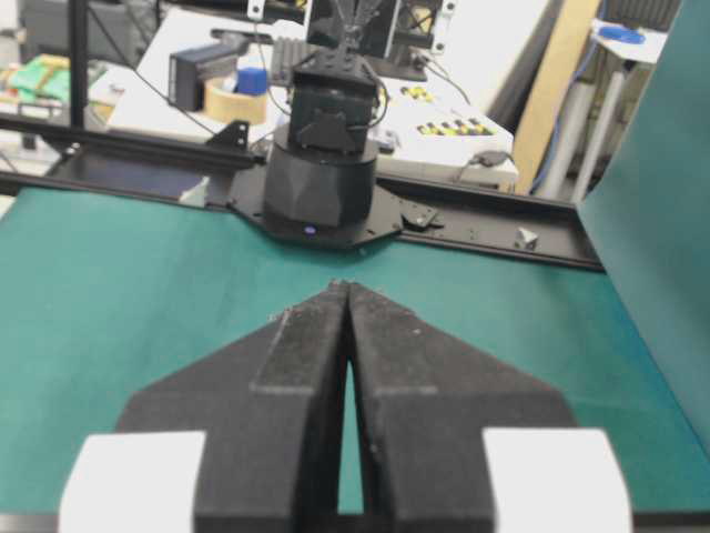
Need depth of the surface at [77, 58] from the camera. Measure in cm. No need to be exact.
89 centimetres
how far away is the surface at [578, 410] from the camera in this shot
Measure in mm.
609 millimetres
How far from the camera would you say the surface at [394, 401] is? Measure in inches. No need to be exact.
3 inches
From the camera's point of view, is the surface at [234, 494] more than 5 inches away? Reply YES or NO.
NO
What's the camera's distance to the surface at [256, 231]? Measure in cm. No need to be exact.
80 centimetres
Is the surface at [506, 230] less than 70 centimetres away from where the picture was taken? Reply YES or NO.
NO
